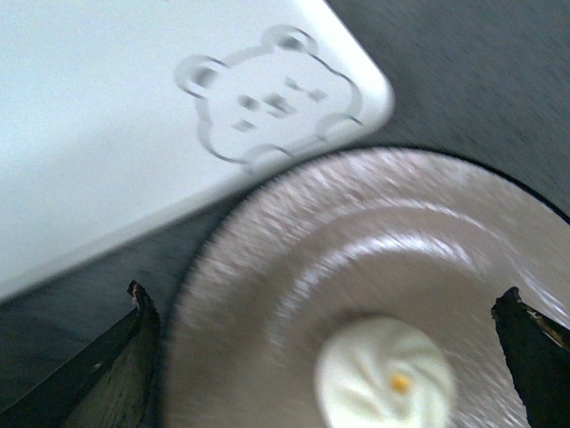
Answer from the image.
Point to the beige plate. Answer: 286,272
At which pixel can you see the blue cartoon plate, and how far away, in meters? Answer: no blue cartoon plate visible
What distance is the off-white pleated bun at 386,388 from the camera at? Answer in meters. Answer: roughly 0.176m
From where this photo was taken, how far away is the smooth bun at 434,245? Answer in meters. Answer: not in frame
